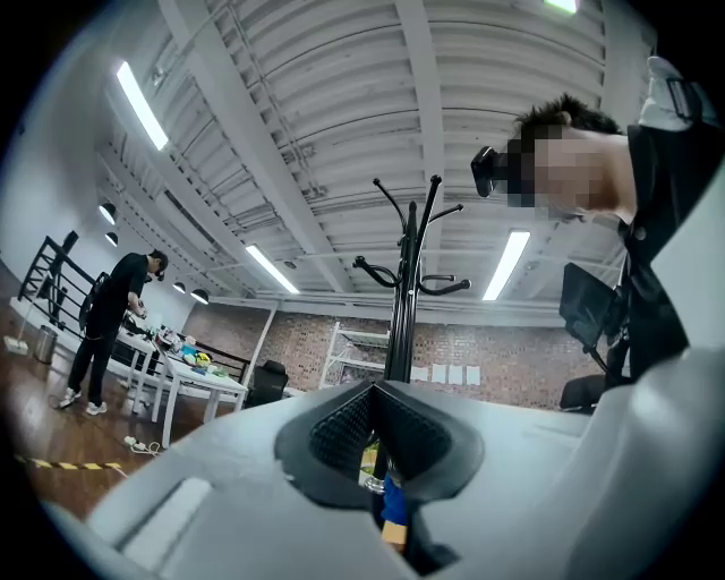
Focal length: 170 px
Prompt: Which has more distance from the camera: the point at <296, 210> or the point at <265, 224>?
Response: My answer is the point at <265, 224>.

Prompt: Which has more distance from the camera: the point at <348, 142> or the point at <474, 310>?
Response: My answer is the point at <474, 310>.

Prompt: Which has more distance from the camera: the point at <469, 247> or the point at <378, 250>?
Response: My answer is the point at <378, 250>.

Prompt: From this vantage point, how far off is the point at <273, 224>? Round it.
Response: It's roughly 2.3 m from the lens.

